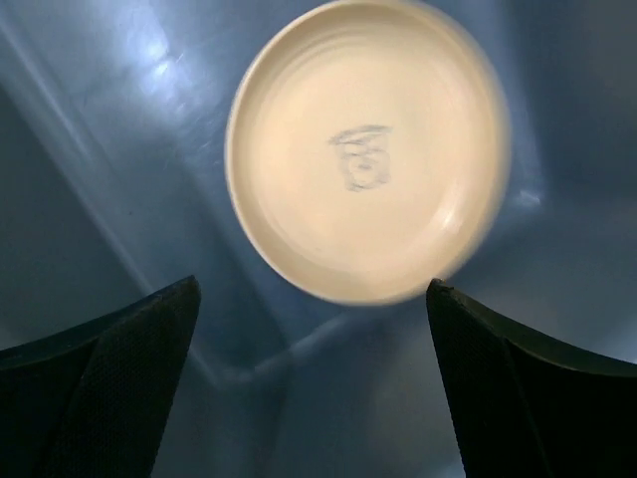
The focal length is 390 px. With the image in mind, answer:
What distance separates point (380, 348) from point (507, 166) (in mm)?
187

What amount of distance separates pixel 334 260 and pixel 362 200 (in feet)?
0.161

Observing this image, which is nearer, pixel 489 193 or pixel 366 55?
pixel 366 55

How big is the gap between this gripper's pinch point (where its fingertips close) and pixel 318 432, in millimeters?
131

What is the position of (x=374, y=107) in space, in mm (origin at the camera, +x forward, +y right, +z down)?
(280, 34, -93)

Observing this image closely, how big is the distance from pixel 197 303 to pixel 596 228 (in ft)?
0.899

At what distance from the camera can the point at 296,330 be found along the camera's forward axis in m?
0.306

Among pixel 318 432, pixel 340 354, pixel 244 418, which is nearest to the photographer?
pixel 318 432

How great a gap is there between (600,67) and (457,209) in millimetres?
131

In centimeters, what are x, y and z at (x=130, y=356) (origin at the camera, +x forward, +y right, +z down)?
(9.9, -5.0, 3.1)

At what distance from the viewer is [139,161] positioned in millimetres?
249

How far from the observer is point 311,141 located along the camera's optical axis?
0.898ft

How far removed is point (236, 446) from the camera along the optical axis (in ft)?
0.802

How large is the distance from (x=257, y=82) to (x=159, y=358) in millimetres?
192

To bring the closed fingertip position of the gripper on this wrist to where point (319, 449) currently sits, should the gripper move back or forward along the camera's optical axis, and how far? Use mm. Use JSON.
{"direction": "forward", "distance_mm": 74}

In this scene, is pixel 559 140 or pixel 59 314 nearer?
pixel 59 314

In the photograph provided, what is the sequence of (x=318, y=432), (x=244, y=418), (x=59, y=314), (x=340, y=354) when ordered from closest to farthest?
(x=59, y=314) < (x=318, y=432) < (x=244, y=418) < (x=340, y=354)

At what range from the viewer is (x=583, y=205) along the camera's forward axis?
29.3cm

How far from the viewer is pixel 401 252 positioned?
303mm

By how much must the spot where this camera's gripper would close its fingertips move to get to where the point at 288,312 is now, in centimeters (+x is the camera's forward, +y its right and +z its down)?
(15.1, -2.4, 3.9)

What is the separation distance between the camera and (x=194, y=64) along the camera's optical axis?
0.809 ft

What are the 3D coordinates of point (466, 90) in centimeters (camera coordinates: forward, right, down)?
(29.2, 10.4, -11.0)

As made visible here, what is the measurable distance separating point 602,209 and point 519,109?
10.0cm

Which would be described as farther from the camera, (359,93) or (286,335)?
(286,335)

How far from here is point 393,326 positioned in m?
0.293

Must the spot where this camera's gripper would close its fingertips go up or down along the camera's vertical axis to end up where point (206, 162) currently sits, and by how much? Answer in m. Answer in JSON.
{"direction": "up", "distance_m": 0.068}

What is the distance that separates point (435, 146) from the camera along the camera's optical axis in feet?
0.974
